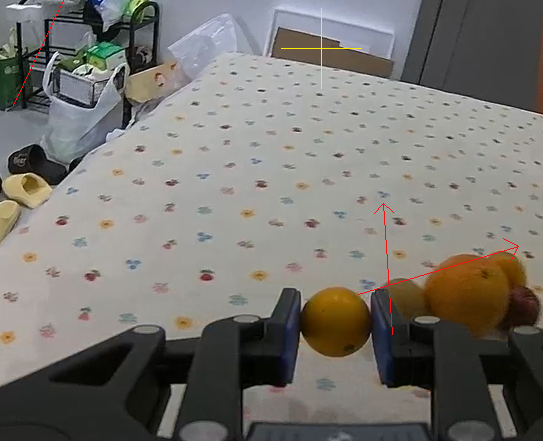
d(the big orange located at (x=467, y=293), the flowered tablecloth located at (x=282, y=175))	15.0 cm
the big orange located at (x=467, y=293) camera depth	18.6 cm
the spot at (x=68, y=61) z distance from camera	147.7 cm
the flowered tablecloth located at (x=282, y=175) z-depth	29.9 cm
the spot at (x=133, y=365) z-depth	8.5 cm
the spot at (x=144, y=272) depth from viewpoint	21.6 cm
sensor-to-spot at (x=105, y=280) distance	20.8 cm
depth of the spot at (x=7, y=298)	18.8 cm
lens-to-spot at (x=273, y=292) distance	21.7 cm
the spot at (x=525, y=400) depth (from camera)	7.3 cm
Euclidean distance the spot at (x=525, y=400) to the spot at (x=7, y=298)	20.7 cm
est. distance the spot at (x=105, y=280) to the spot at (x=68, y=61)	155.1 cm
